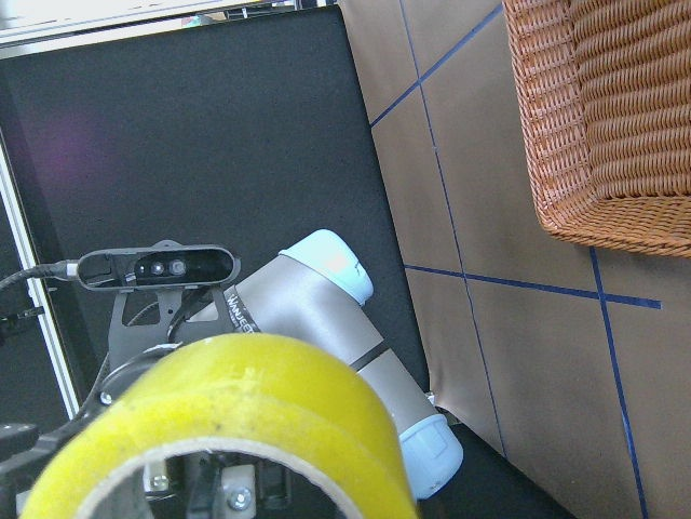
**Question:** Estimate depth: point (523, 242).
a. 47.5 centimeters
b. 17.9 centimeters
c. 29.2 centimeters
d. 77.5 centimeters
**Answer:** d

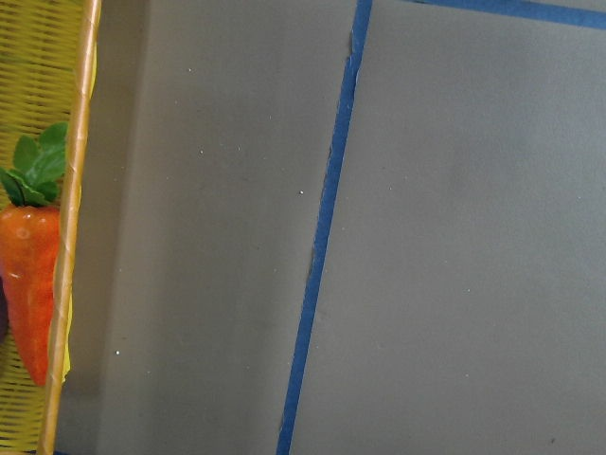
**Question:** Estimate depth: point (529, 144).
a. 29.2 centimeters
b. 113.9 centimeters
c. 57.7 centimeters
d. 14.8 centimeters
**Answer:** a

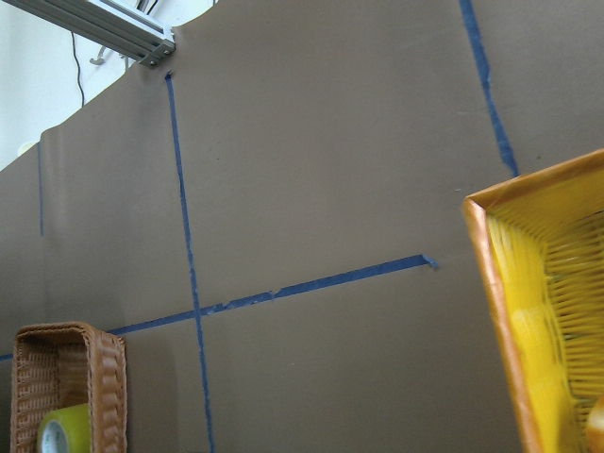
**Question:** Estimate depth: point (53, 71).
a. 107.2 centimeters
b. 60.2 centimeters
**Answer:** a

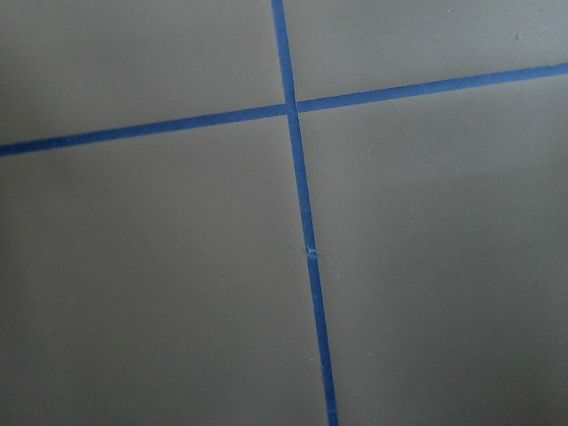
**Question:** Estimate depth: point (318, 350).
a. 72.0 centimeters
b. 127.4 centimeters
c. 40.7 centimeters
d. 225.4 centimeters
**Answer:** c

